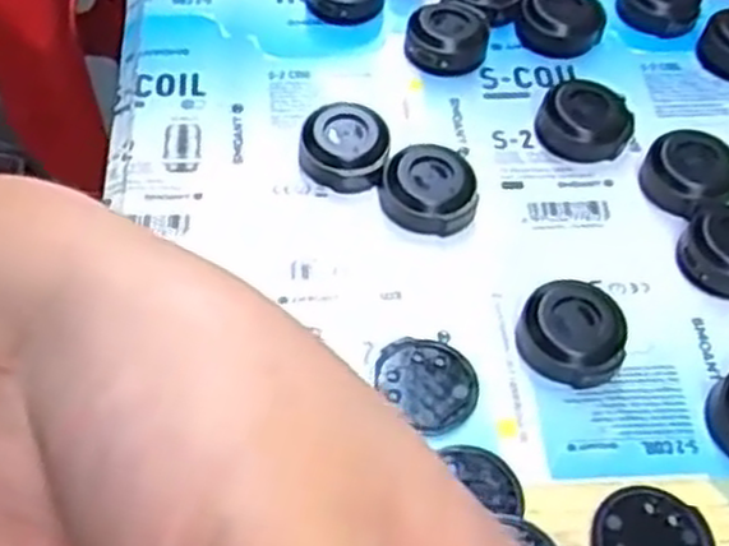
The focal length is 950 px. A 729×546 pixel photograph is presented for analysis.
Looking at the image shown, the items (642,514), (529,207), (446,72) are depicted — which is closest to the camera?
(642,514)

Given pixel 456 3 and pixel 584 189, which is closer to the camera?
pixel 584 189

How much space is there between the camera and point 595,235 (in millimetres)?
306

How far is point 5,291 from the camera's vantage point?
130 mm

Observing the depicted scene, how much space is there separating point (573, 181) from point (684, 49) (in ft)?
0.279

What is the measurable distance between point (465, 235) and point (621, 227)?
0.167 feet

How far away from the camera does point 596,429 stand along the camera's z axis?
265mm

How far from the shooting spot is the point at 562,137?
1.070 ft

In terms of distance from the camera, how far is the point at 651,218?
0.310m

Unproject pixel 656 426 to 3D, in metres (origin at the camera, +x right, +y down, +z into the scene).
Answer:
(0.081, 0.042, 0.265)

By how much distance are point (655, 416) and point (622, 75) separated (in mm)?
138

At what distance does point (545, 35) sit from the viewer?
0.352 metres

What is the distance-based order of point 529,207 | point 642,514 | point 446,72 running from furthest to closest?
point 446,72
point 529,207
point 642,514

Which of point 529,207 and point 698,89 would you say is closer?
point 529,207

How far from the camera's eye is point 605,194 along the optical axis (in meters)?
0.318

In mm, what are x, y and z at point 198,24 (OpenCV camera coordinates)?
(-63, -94, 358)

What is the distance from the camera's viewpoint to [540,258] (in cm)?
29.8

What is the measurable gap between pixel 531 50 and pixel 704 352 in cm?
13.5

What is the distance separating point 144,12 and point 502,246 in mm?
167

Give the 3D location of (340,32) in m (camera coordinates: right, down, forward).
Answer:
(-0.009, -0.092, 0.363)

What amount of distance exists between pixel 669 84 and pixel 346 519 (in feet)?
0.942

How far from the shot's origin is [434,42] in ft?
1.114
